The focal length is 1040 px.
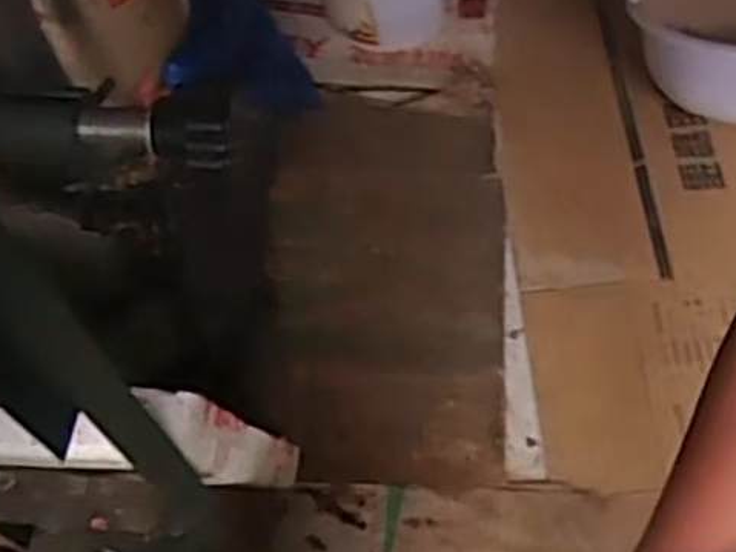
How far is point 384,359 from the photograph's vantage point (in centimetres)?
139.4

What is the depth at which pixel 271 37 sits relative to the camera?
1.155 metres

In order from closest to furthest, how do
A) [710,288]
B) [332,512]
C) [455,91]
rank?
1. [332,512]
2. [710,288]
3. [455,91]

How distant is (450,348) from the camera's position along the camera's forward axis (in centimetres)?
141.0

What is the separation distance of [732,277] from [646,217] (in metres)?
0.160

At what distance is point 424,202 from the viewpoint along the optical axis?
4.963 feet

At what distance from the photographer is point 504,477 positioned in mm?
1323

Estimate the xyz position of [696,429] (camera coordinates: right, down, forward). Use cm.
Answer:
(14.2, 6.6, 43.9)

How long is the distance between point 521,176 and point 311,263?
1.129 feet

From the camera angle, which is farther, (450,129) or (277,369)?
(450,129)

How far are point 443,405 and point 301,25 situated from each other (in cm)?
67.5

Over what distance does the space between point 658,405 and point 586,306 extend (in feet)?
0.549

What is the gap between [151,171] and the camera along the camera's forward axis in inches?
38.95

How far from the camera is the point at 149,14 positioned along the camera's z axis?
0.980 meters

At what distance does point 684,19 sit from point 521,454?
2.375 ft

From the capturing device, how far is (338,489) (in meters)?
1.291

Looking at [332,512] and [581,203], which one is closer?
[332,512]

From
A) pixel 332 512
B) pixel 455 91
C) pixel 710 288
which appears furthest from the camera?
pixel 455 91

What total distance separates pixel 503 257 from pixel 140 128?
1.140 m

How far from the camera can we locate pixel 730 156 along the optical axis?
152.7 centimetres

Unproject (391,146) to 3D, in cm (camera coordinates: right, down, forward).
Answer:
(3.6, -19.0, 152.6)

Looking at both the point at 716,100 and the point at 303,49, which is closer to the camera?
the point at 716,100

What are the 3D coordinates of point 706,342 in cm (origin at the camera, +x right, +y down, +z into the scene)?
(47.0, 9.2, 141.2)
